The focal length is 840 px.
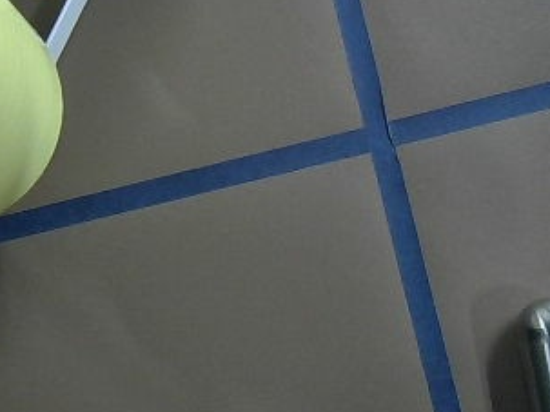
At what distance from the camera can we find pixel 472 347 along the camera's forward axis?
0.314 meters

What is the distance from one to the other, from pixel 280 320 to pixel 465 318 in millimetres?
69

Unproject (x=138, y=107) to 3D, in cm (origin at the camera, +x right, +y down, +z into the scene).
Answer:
(-5.2, -3.7, 32.4)

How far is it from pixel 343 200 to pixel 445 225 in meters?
0.039

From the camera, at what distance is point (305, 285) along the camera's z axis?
1.045 feet

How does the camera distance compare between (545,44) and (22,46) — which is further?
(545,44)

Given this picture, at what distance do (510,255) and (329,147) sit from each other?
7.9 cm

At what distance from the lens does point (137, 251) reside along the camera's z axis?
323 millimetres

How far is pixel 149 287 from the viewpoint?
1.059ft

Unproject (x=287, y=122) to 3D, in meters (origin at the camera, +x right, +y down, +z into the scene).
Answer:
(0.005, -0.032, 0.320)

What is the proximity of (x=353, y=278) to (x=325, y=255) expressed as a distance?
1.4 cm

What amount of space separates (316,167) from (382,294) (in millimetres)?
54

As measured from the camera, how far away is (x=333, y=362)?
31.7 centimetres

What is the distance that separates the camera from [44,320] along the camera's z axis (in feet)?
1.068

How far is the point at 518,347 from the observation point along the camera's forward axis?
312 millimetres

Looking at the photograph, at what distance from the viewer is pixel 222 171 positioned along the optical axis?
0.322 meters

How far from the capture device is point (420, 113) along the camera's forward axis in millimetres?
316

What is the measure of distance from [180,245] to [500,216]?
12.1 cm

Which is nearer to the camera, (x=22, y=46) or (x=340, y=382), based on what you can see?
(x=22, y=46)

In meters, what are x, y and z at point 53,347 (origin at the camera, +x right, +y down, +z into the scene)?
(-0.084, 0.054, 0.325)
